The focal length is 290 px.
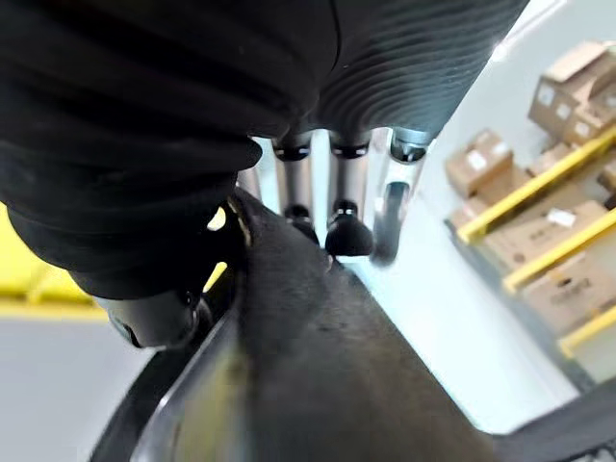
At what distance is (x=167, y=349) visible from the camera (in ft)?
0.261

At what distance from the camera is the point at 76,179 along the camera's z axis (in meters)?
0.050

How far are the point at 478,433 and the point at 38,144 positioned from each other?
8.9 centimetres

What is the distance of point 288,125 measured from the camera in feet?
0.235

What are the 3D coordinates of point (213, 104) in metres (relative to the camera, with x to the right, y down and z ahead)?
(-0.015, -0.024, 0.051)

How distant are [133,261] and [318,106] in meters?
0.062

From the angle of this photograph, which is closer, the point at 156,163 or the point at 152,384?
the point at 156,163

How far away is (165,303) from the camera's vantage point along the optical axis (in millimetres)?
73

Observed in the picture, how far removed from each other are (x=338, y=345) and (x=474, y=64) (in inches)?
3.02

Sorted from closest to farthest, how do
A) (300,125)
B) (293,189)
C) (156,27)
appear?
(156,27) → (300,125) → (293,189)

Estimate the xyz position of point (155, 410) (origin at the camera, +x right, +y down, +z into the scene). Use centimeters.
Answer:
(-3.6, 4.1, 7.2)

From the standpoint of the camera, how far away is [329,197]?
0.442 feet

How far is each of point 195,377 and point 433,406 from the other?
51 mm

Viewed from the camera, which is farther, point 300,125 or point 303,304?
point 300,125

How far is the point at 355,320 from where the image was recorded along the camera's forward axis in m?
0.067

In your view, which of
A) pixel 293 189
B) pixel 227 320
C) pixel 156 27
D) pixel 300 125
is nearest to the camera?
pixel 156 27

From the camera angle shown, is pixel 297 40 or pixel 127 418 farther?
pixel 127 418

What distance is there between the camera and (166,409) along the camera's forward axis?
7.1cm

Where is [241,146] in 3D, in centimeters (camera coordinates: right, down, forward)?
(-1.3, -2.1, 6.2)

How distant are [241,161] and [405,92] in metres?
0.049

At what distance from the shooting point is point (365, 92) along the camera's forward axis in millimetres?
76

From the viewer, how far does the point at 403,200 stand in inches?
4.94

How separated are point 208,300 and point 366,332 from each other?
0.142 feet
